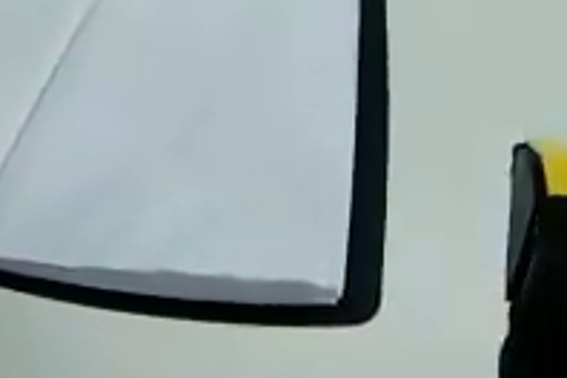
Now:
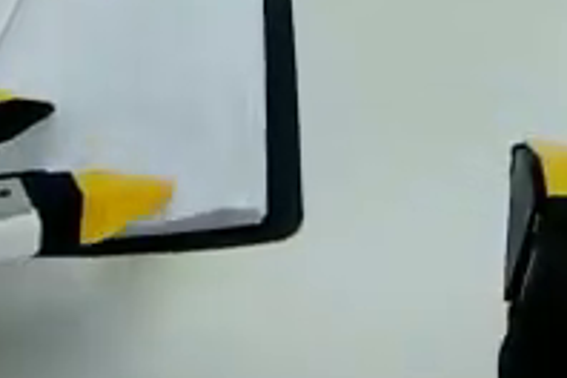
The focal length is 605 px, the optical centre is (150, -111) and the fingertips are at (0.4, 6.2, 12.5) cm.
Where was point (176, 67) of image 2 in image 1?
[259, 112]
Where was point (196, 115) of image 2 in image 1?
[277, 171]
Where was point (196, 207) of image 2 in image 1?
[267, 275]
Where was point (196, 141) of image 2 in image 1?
[275, 200]
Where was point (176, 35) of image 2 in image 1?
[261, 76]
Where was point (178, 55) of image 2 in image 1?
[263, 99]
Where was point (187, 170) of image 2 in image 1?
[261, 230]
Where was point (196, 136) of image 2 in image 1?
[275, 194]
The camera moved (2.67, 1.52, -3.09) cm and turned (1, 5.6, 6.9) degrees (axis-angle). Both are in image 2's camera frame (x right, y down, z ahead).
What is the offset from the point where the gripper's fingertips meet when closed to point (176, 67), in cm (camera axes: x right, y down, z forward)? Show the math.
Same point in image 1: (259, 112)
Lens distortion: too large to triangulate
Depth by eye ≈ 31.8 cm
Right of the camera ≈ 1.4 cm
Down from the camera ≈ 9.6 cm
Offset = (right, down, depth) - fingertips = (1.4, 9.6, 31.8) - (0.4, 6.2, 12.5) = (1.0, 3.4, 19.3) cm
Would closing now pinch that exact spot? no
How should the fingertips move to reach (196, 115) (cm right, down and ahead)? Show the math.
Same point in image 1: (277, 171)
Lens distortion: too large to triangulate
Depth by eye ≈ 28.0 cm
Right of the camera ≈ 2.2 cm
Down from the camera ≈ 11.0 cm
Offset = (right, down, depth) - fingertips = (2.2, 11.0, 28.0) - (0.4, 6.2, 12.5) = (1.8, 4.8, 15.5) cm
Would closing now pinch that exact spot? no
